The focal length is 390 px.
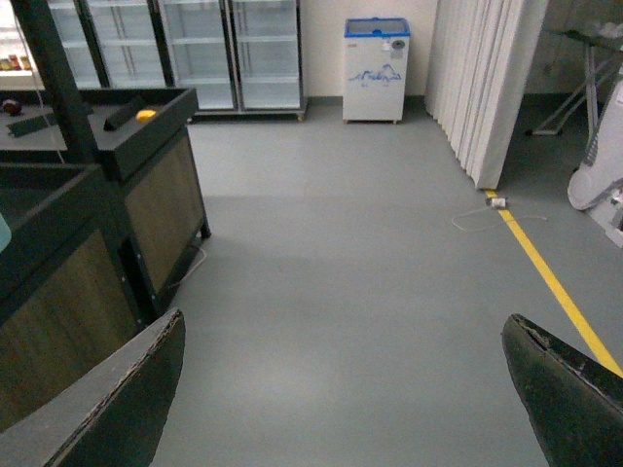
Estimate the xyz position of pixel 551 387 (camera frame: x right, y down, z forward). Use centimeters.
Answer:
(5.1, 3.2, 8.2)

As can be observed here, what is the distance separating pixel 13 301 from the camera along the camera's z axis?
0.746 meters

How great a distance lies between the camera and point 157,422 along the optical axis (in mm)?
85

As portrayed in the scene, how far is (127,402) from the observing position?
0.240 feet

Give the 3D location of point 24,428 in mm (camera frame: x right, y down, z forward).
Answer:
(-46, 31, 62)

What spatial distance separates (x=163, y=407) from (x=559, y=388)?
0.281 feet

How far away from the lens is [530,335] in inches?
3.50

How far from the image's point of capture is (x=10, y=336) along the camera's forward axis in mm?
737

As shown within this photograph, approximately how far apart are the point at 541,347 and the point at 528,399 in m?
0.014

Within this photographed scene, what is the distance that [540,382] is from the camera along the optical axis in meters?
0.085

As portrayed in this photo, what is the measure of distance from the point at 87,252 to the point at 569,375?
1080mm

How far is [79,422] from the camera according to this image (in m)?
0.062

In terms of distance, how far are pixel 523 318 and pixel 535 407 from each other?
0.066 feet

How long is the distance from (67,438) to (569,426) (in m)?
0.092

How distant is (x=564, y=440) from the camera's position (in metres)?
0.079

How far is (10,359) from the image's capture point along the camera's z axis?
29.03 inches

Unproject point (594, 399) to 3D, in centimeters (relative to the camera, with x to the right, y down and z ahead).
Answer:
(5.2, 3.0, 7.1)
